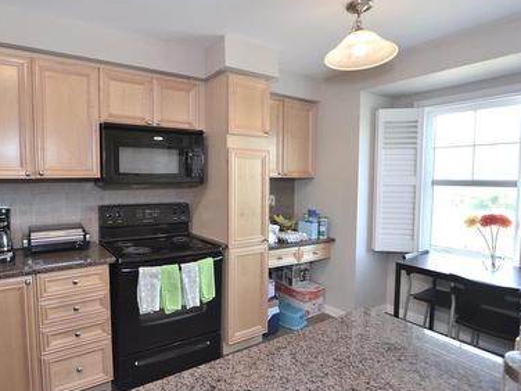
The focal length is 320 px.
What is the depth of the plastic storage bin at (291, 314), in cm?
302.3
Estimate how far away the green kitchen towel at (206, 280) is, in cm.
232.6
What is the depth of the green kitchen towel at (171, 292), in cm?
216.2
